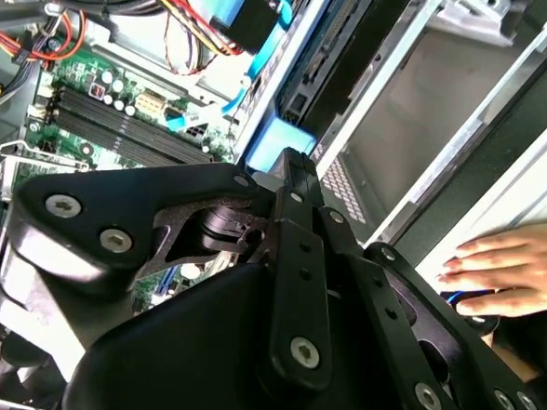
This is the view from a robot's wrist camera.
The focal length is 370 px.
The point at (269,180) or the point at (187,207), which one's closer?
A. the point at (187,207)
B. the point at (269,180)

A

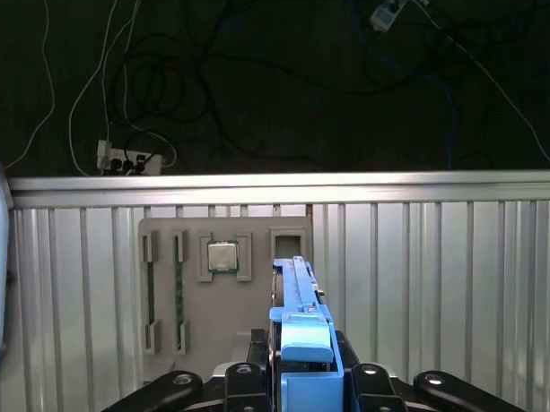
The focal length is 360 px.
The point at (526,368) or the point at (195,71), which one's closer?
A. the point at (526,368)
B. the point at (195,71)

A

